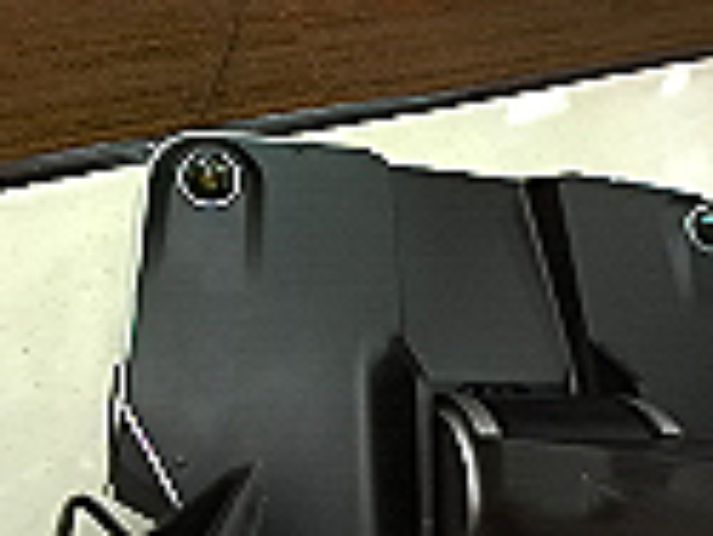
The camera depth at point 54,453 is 60.8 cm.
Between point 208,441 and point 31,476, the lens is nearest to point 208,441.
Of point 59,37 and point 510,225, the lower depth value goes to point 510,225.
